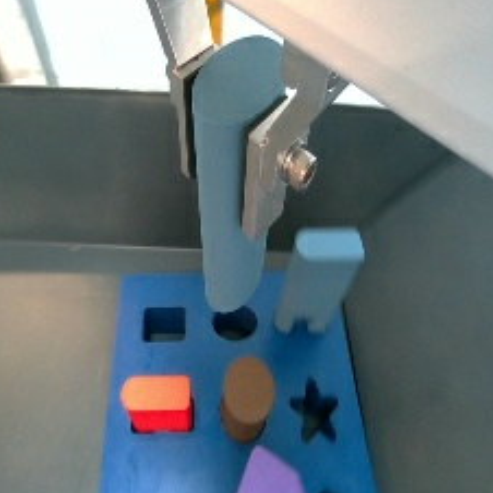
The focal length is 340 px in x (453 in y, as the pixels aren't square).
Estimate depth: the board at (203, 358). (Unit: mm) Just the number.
328
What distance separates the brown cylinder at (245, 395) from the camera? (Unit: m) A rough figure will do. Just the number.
0.26
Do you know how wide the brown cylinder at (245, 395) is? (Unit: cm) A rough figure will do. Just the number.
4
